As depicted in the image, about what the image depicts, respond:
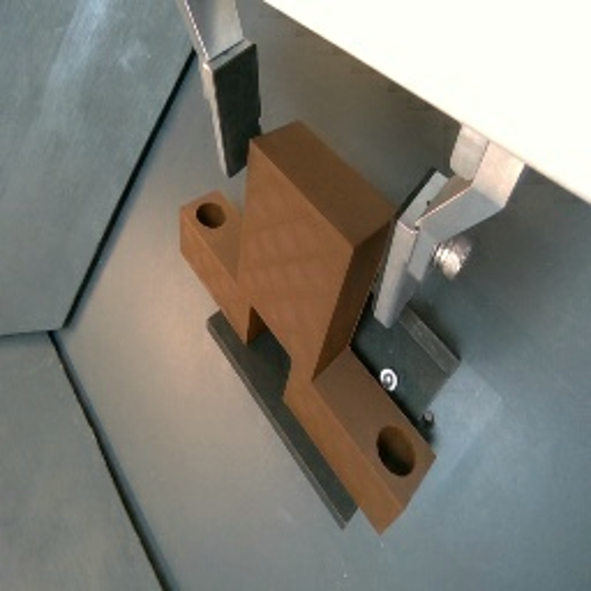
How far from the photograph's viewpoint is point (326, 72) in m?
0.24

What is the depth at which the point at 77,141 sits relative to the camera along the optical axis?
0.30 metres

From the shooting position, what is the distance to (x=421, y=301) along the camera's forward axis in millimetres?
207

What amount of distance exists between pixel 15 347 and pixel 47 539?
0.480ft

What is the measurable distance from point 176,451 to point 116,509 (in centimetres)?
6.5

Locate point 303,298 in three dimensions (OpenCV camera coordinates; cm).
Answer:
(0.7, 0.1, 16.2)

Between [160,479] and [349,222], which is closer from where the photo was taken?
[349,222]

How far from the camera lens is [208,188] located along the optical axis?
0.926ft

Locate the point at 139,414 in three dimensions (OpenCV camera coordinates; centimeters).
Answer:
(-12.4, 7.5, 29.8)

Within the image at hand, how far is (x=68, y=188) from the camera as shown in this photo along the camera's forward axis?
0.31 metres

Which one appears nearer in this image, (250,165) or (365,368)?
(250,165)

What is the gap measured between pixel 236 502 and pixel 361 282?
16.2 centimetres

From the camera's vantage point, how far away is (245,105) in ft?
0.50

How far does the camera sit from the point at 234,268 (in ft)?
0.69

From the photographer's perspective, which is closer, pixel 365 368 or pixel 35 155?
pixel 365 368

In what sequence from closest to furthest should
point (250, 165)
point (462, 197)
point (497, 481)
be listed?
point (462, 197), point (250, 165), point (497, 481)

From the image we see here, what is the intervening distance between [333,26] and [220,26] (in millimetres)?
71

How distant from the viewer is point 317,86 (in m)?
0.25

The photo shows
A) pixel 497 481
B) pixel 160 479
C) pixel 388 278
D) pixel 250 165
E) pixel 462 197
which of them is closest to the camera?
pixel 462 197

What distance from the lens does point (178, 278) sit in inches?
11.40

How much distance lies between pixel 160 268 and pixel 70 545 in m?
0.17

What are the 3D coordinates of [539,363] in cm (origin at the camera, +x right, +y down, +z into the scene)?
(12.6, 2.6, 18.0)

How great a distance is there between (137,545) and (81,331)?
0.16 meters
